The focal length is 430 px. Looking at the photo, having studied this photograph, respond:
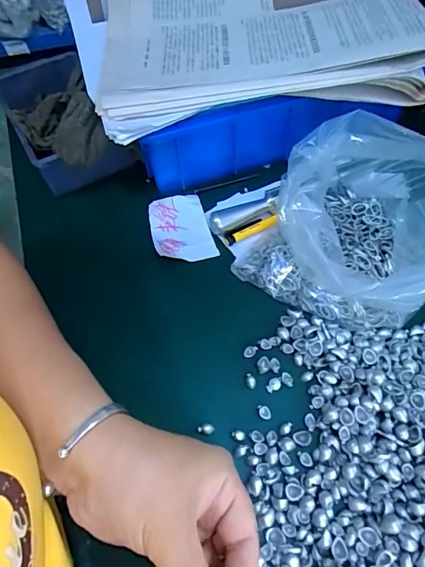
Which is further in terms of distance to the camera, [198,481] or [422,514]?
[422,514]

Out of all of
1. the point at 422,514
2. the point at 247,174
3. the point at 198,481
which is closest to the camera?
the point at 198,481

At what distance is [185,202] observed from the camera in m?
0.415

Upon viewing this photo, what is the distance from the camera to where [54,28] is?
2.007 meters

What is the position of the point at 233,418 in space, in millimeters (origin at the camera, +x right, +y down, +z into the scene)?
(16, 97, 314)

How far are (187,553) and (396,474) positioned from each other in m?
0.150

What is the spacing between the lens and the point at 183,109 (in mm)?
339

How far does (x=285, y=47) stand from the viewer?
0.339m

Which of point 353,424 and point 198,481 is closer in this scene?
point 198,481

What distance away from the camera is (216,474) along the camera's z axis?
0.235m

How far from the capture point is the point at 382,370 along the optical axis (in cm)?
31.0

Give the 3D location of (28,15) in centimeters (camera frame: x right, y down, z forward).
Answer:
(-89.7, -131.1, 203.9)

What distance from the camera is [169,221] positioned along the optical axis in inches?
15.86

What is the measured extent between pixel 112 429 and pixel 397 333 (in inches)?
8.87

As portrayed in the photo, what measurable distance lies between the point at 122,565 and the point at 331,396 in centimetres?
17.2

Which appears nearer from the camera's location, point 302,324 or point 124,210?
point 302,324

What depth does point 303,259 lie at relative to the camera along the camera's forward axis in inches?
13.40

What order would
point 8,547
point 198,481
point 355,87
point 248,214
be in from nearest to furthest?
point 8,547, point 198,481, point 355,87, point 248,214

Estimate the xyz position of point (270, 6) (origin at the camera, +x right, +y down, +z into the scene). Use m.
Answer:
(0.054, -0.259, 0.381)

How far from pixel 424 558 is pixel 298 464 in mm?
87

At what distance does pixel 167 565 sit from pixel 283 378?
151mm

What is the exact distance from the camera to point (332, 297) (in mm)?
340

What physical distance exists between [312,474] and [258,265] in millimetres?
162
